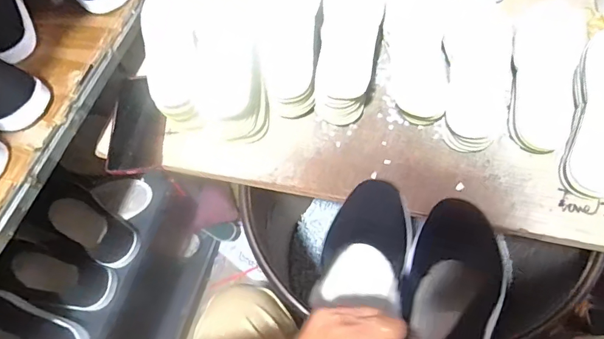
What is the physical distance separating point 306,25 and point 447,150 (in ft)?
1.01

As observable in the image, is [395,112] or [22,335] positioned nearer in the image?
[395,112]

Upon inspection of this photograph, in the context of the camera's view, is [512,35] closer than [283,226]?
Yes

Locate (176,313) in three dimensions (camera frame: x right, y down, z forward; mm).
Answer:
(-297, 348, 1040)

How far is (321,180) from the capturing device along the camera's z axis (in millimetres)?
583

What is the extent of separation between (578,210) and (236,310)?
0.49 metres

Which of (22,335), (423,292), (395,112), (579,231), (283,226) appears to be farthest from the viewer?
(283,226)

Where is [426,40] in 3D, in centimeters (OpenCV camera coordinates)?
(18.2, -18.7, 60.3)

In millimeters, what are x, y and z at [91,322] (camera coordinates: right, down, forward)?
(-350, 258, 735)

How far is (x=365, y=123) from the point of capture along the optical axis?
2.002 feet

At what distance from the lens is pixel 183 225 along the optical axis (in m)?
1.05

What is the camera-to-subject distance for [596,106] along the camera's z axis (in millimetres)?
533

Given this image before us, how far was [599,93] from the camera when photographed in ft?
1.77

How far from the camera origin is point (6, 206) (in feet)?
1.72

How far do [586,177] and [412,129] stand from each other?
233 mm

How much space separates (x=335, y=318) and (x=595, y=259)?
1.279 ft

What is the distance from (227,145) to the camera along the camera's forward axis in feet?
2.04

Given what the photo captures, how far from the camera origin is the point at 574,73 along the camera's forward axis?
0.57 metres

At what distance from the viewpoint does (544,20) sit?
2.086 feet

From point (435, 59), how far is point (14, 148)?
56.3 cm

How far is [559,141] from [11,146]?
0.70m

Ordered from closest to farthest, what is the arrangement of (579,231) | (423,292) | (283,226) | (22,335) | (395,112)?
(423,292) → (579,231) → (395,112) → (22,335) → (283,226)

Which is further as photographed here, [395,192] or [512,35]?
[512,35]
